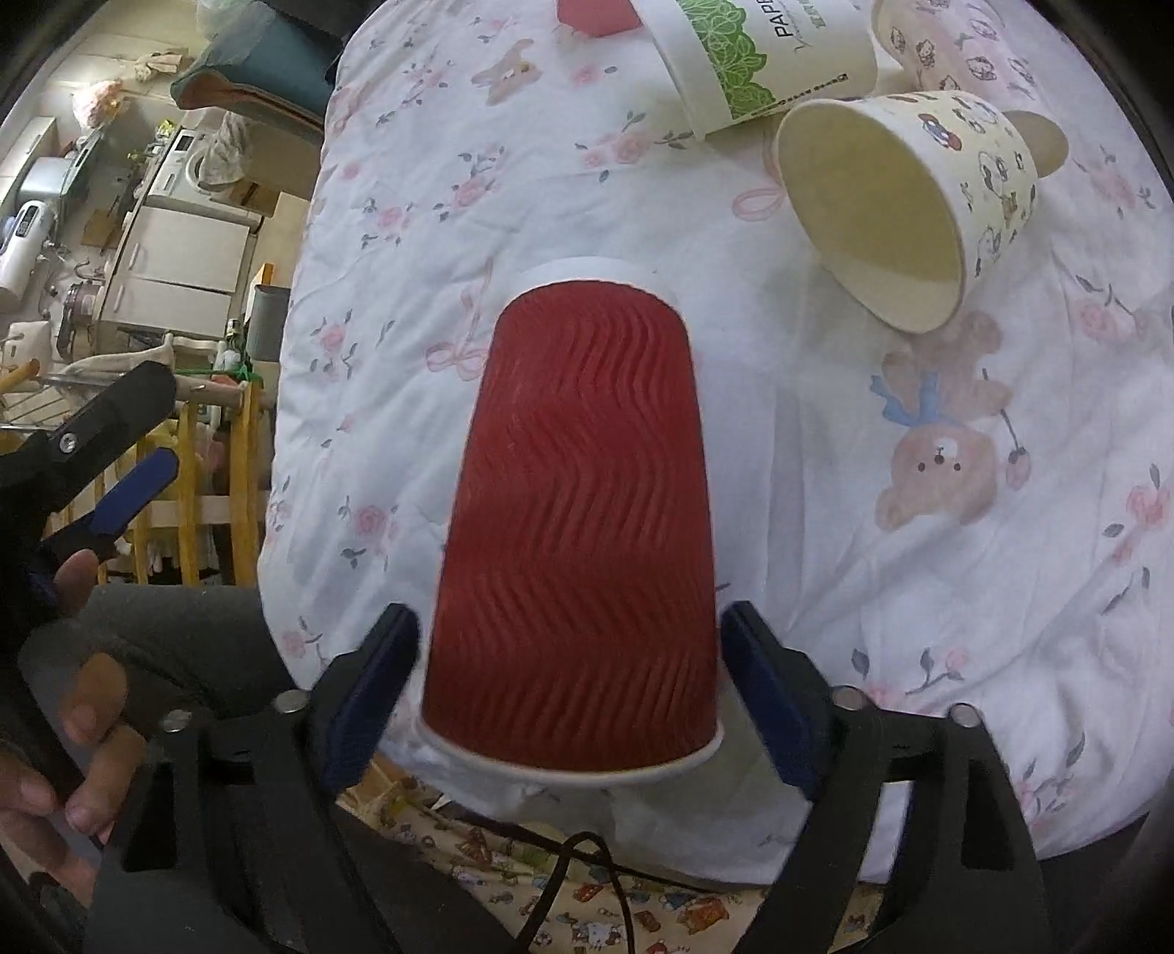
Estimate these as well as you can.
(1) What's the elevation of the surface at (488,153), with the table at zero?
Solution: approximately 0.0 inches
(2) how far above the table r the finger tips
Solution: approximately 1.2 inches
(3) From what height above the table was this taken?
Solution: approximately 5.7 inches
